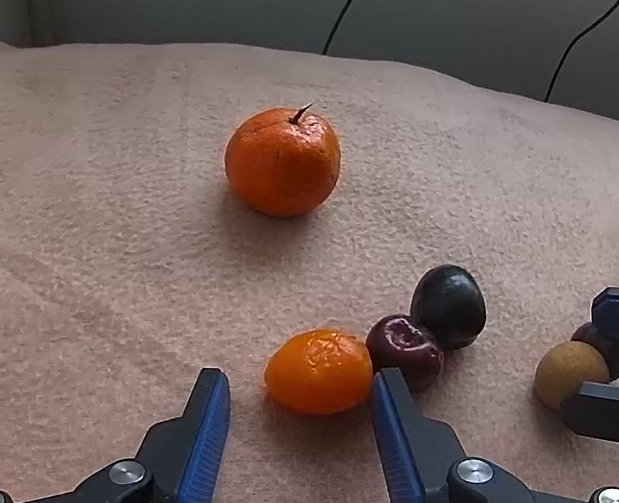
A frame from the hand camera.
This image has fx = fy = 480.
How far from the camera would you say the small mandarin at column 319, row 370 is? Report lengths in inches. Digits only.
4.7
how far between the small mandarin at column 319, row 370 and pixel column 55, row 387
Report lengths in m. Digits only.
0.073
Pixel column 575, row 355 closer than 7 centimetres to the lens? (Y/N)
N
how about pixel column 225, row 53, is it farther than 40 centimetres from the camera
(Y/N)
N
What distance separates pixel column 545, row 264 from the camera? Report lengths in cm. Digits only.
18.6
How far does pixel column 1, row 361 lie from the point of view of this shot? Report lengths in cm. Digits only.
11.5
